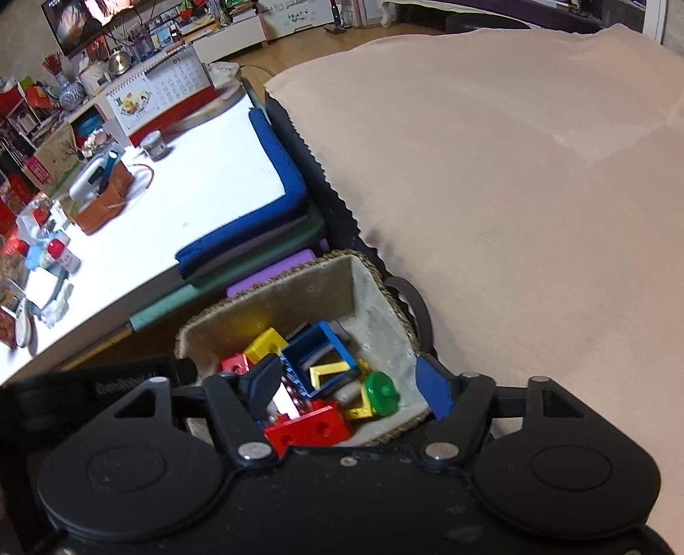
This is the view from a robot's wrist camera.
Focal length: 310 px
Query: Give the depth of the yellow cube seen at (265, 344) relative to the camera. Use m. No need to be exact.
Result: Approx. 0.32 m.
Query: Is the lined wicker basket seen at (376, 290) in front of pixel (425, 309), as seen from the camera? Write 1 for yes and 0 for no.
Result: 0
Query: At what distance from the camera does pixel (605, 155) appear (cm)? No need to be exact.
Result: Approx. 25 cm.
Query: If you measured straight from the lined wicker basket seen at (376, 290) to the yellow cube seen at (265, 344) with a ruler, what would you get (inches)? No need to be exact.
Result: Approx. 5 in.
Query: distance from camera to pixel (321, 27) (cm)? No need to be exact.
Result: Approx. 202 cm.
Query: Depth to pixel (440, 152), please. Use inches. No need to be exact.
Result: Approx. 12 in.
